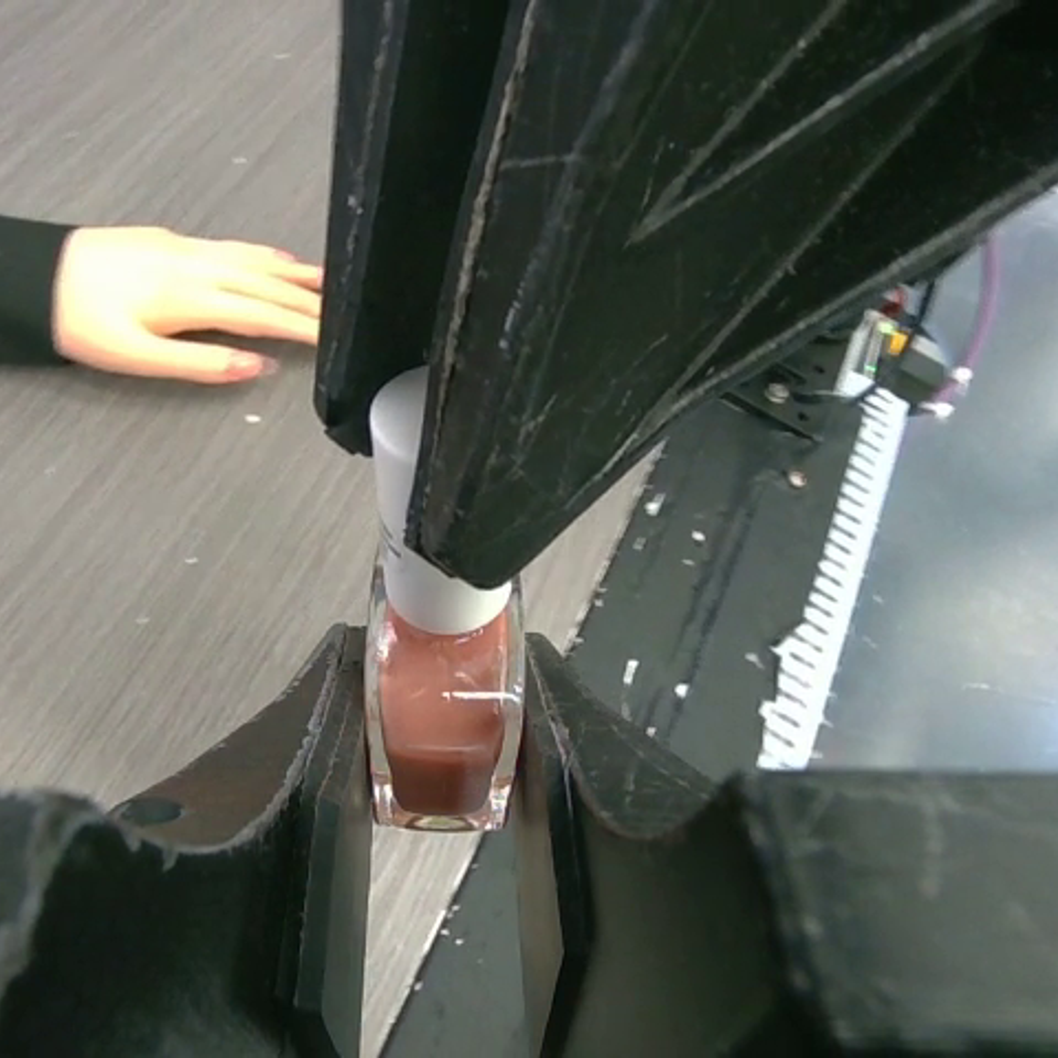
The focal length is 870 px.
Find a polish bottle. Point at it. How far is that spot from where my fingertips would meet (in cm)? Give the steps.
Where the fingertips would meet: pixel (441, 639), depth ≈ 14.9 cm
Polish bottle: pixel (441, 772), depth ≈ 11.0 cm
Ahead = object depth − fingertip depth = 11.0 − 14.9 = -3.9 cm
Right of the fingertips ≈ 0.1 cm
Down from the fingertips ≈ 1.2 cm
Straight-line distance = √(ahead² + right² + down²) = √((-3.9)² + 0.1² + 1.2²) = 4.1 cm
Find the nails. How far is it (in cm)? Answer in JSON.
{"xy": [250, 369], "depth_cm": 41.3}
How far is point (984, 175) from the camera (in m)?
0.078
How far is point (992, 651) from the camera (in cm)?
47.0
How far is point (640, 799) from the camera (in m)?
0.075
